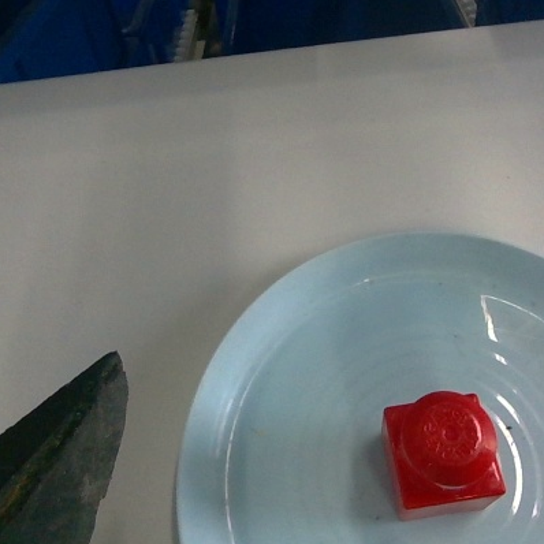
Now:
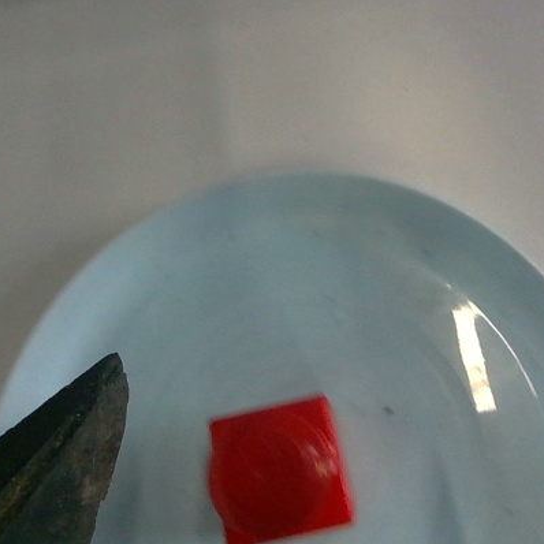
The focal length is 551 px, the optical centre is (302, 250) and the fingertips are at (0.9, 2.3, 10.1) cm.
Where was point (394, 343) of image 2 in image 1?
[509, 374]
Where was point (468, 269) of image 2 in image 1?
out of view
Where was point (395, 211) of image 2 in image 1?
[508, 268]
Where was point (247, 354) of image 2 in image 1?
[387, 376]
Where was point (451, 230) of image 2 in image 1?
out of view
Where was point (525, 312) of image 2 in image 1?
out of view
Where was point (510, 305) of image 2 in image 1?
out of view
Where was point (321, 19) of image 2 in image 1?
[437, 120]
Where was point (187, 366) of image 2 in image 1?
[337, 383]
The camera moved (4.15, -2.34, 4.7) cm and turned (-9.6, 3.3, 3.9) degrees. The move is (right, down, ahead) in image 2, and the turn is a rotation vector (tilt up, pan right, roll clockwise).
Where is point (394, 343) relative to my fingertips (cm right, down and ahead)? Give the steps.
Same point in image 1: (509, 374)
Lens distortion: small
Corrected for the turn = (509, 374) rotated by (9.6, -3.3, -3.9) degrees = (474, 266)
Shift in x = 474 − 394 = 80 px
Pixels from centre = 474 − 302 = 172 px
Depth = (focal length × move right − pixels from centre × move ahead) ÷ shift = (551 × 4.15 − 172 × 4.7) ÷ 80 = (2286.65 − 808.4) ÷ 80 = 1478.25 ÷ 80 = 18.5 cm
Right of the camera = (x − centre x) × depth ÷ focal length = (394 − 302) × 18.5 ÷ 551 = 3.1 cm
Down from the camera = (y − centre y) × depth ÷ focal length = (343 − 250) × 18.5 ÷ 551 = 3.1 cm
Offset = (right, down, depth) − fingertips = (3.1, 3.1, 18.5) − (0.9, 2.3, 10.1) = (2.2, 0.8, 8.4) cm
Between the fingers? no
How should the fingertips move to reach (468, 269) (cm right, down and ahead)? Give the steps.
Same point in image 1: out of view, so can't triangulate
Depth by eye ≈ 18.1 cm
Right of the camera = (x − centre x) × depth ÷ focal length = (468 − 302) × 18.1 ÷ 551 = 5.5 cm
Down from the camera = (y − centre y) × depth ÷ focal length = (269 − 250) × 18.1 ÷ 551 = 0.6 cm
Offset = (right, down, depth) − fingertips = (5.5, 0.6, 18.1) − (0.9, 2.3, 10.1) = (4.6, -1.7, 8.0) cm
Between the fingers? no
